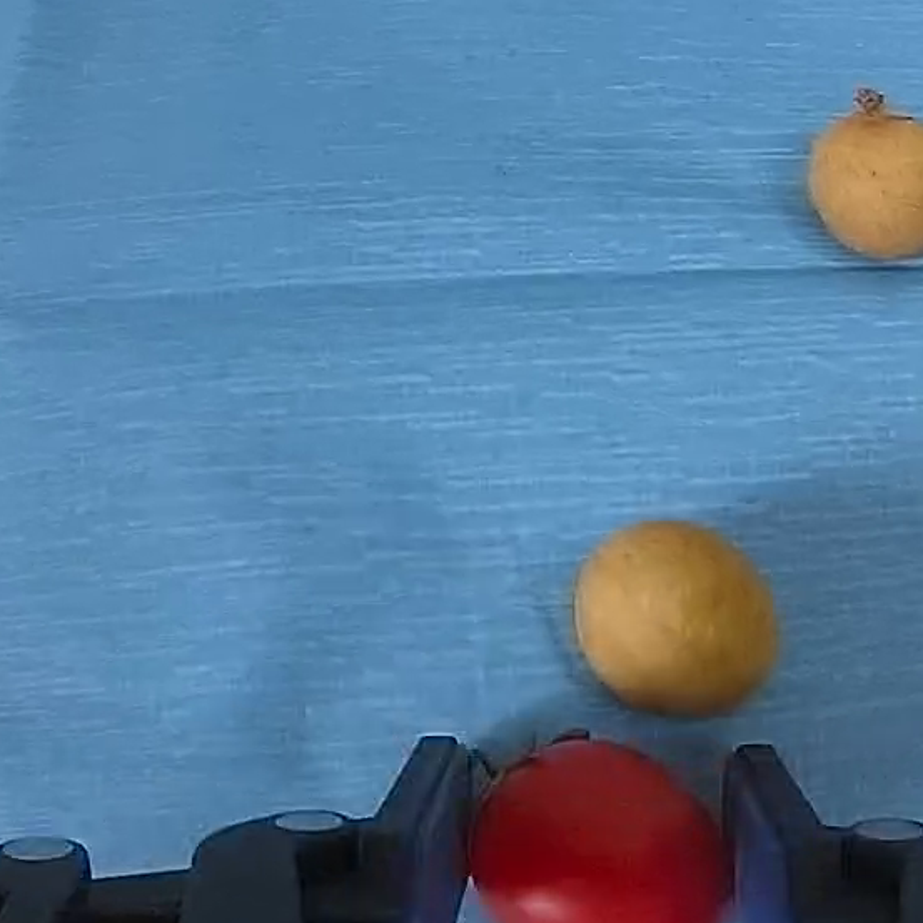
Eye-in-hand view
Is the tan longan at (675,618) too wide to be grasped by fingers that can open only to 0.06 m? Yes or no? no
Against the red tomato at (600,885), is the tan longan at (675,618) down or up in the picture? up
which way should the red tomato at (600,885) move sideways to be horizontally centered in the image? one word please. left
